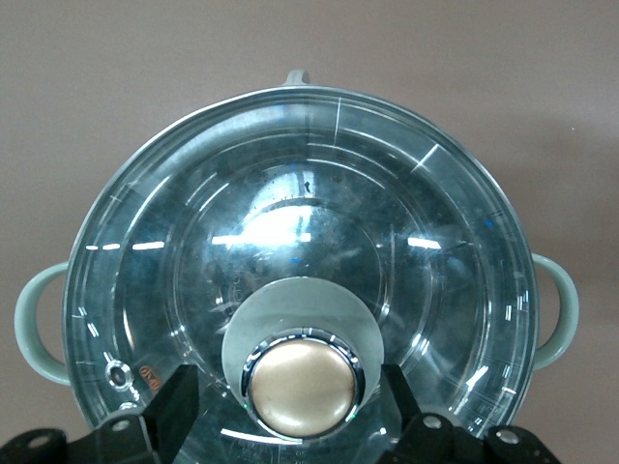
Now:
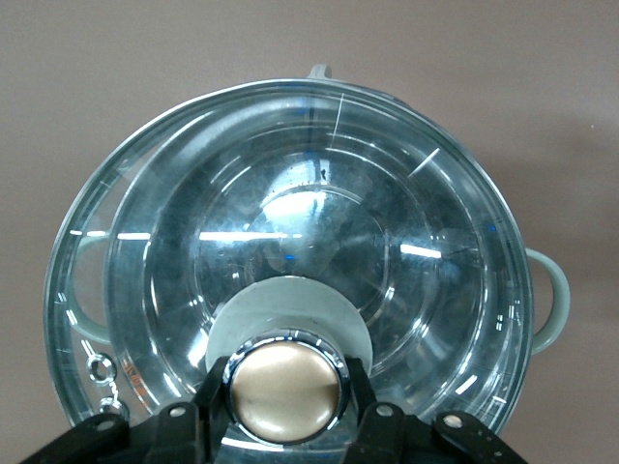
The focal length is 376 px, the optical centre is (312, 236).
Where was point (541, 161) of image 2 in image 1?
[524, 166]
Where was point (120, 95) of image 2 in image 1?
[82, 120]
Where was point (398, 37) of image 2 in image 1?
[371, 47]
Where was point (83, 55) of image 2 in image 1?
[40, 80]
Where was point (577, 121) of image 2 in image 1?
[557, 123]
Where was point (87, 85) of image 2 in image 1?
[45, 111]
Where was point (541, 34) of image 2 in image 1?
[513, 38]
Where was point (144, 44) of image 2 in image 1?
[105, 66]
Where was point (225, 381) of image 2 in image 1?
moved
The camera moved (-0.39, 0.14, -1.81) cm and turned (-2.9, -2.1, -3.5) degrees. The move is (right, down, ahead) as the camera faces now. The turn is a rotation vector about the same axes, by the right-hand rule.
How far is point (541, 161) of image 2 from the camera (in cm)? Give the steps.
In image 1: (524, 166)
Lens distortion: small
Without the rotation = (524, 166) rotated by (2.9, 2.1, 3.5) degrees = (549, 158)
Disparity in x = 549 − 541 = 8 px, too small to triangulate
Depth by eye ≈ 33.1 cm
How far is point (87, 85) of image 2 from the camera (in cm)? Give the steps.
In image 1: (45, 111)
Lens distortion: small
Without the rotation = (45, 111) rotated by (2.9, 2.1, 3.5) degrees = (69, 77)
Disparity in x = 69 − 87 = -18 px
Pixels from centre = 69 − 312 = -243 px
Depth = (focal length × move right − pixels from centre × move ahead) ÷ disparity = (376 × (-0.39) − (-243) × (-1.81)) ÷ (-18) = (-146.64 − 439.83) ÷ (-18) = -586.47 ÷ (-18) = 32.6 cm
